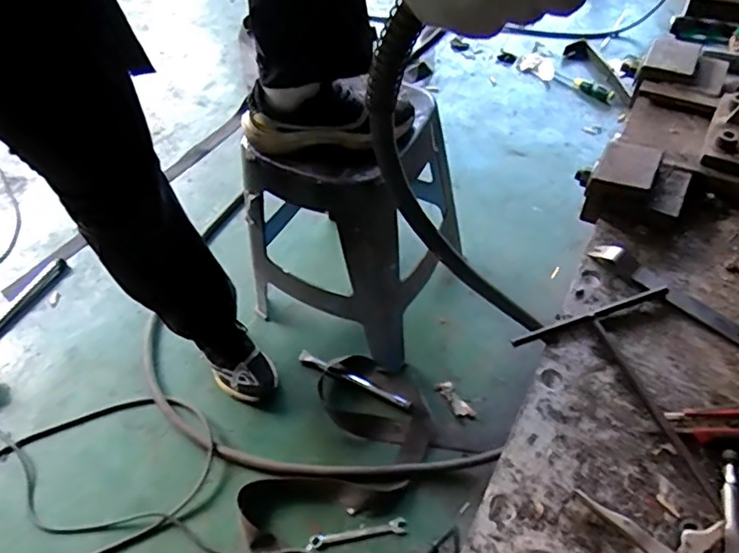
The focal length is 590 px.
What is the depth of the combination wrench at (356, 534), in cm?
103.4
